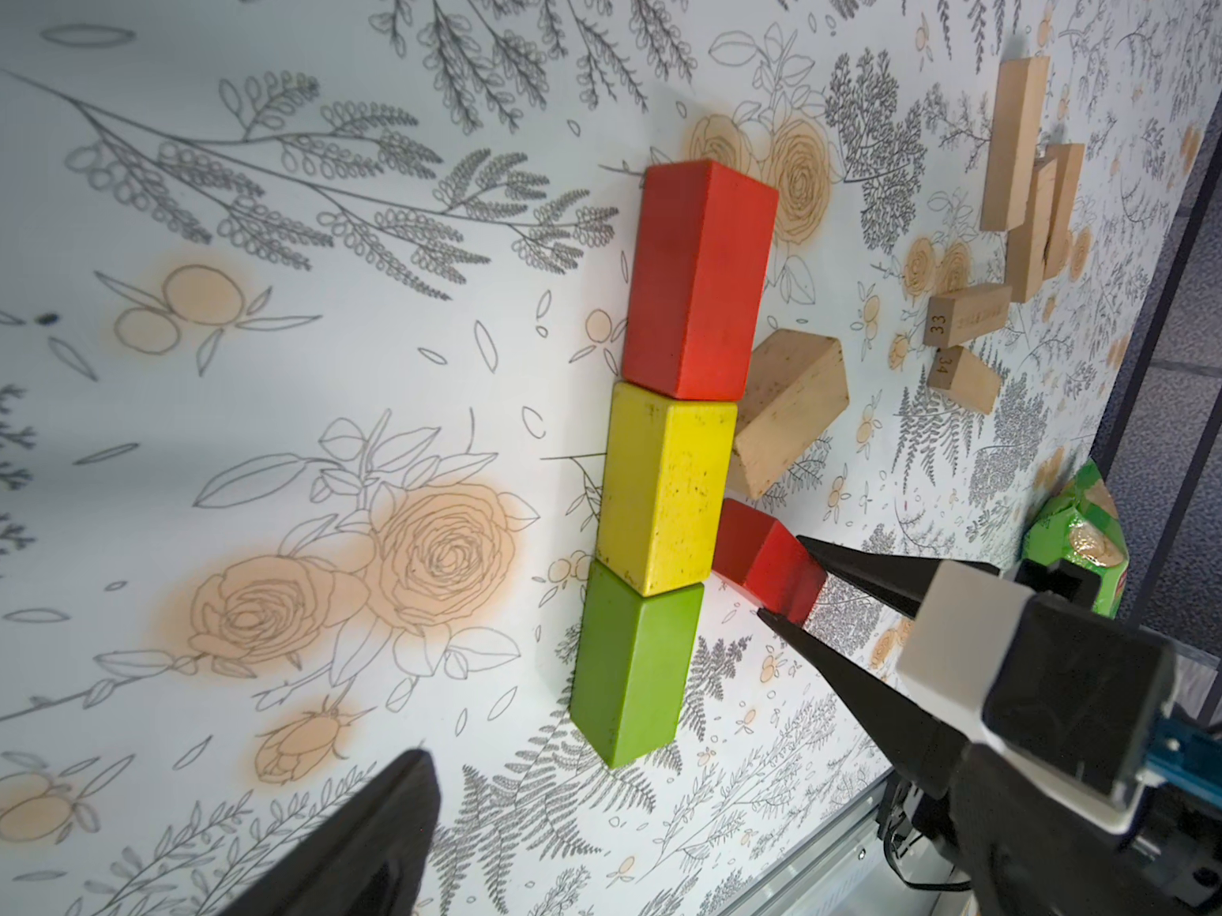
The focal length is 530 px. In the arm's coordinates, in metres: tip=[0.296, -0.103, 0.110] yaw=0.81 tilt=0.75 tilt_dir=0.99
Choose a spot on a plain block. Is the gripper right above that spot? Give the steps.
Plain block: at (792, 412)
Where the gripper would land: (476, 567)
Gap right in the picture: about 0.105 m
Gap up in the picture: about 0.033 m
Picture right, in the arm's axes = (cos(yaw), sin(yaw)) = (cos(0.81), sin(0.81)) = (0.689, 0.724)
Picture up, in the arm's axes = (-sin(yaw), cos(yaw)) = (-0.724, 0.689)
Move = gap right * picture right + gap up * picture up = 0.105 * (0.689, 0.724) + 0.033 * (-0.724, 0.689) = (0.048, 0.099) m
Target = tip + move = (0.296, -0.103) + (0.048, 0.099) = (0.344, -0.004) m
Distance to move = sqrt(0.048^2 + 0.099^2) = 0.110 m
Lined up (within 0.02 m)? 0.110 >= 0.02, so no
